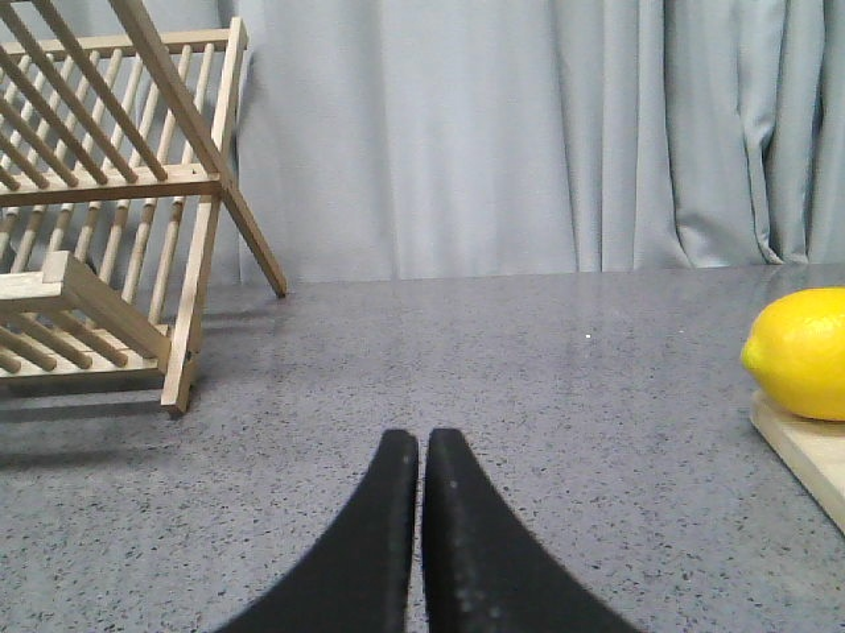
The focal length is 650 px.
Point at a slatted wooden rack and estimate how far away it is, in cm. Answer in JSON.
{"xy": [112, 154], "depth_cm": 46.5}
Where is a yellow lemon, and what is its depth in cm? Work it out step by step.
Location: (794, 352)
Edges: (792, 294), (792, 412)
Size in pixels = 412 − 294 = 118 px
Physical size ≈ 5.7 cm
Distance = focal length × physical size / size in pixels = 650 × 5.7 / 118 = 31.4 cm
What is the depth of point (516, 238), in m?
0.704
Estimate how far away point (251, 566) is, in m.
0.279
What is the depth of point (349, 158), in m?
0.692
